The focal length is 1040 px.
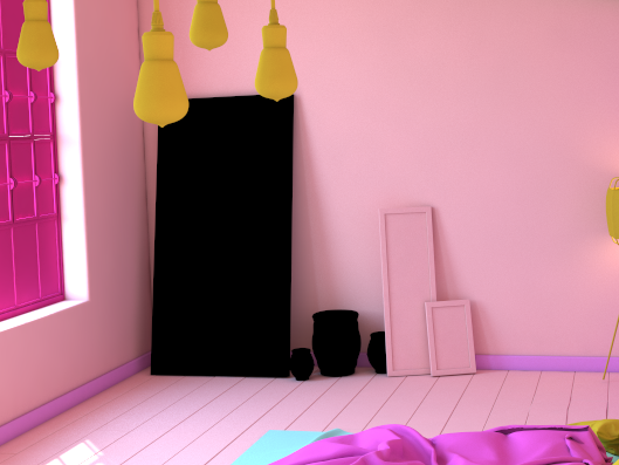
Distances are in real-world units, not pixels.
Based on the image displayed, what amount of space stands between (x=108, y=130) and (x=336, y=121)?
1.78 metres

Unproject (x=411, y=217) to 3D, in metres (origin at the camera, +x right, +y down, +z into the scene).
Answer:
(0.79, -0.12, 8.03)

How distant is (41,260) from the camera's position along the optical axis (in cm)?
762

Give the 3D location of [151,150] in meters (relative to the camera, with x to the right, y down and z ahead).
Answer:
(-1.31, -0.69, 8.69)

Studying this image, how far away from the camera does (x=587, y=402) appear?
7009 mm

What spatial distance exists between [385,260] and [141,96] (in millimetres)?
6171

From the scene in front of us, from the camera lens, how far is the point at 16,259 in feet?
24.0

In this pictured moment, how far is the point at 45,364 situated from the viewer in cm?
725

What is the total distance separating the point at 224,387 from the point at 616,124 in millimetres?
3527

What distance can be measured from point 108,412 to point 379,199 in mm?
2595

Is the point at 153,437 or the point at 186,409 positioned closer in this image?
the point at 153,437

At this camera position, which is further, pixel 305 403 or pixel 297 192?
pixel 297 192

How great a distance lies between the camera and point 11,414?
6.87 m

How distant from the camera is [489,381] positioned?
7703mm

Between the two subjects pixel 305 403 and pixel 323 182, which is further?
pixel 323 182

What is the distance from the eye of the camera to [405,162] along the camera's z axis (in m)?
8.09

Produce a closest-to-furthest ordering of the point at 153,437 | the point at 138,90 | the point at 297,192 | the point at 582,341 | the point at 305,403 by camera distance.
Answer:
the point at 138,90, the point at 153,437, the point at 305,403, the point at 582,341, the point at 297,192

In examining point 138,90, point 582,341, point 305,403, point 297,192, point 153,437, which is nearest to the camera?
point 138,90

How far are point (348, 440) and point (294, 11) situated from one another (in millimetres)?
4147

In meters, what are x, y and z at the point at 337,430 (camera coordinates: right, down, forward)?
(0.18, 1.23, 6.58)

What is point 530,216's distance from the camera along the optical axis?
25.8 feet

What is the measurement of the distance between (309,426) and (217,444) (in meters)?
0.63

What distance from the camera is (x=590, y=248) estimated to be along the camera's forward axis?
7.75m
